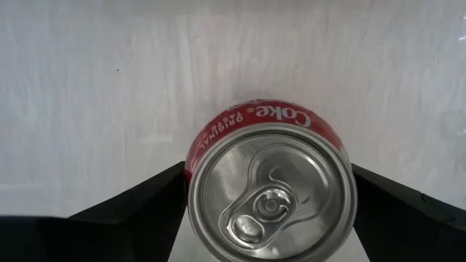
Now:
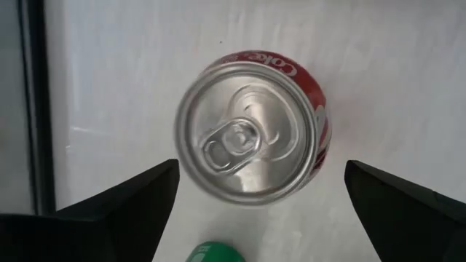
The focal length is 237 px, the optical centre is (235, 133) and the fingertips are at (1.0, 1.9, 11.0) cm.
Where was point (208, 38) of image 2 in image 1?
[103, 68]
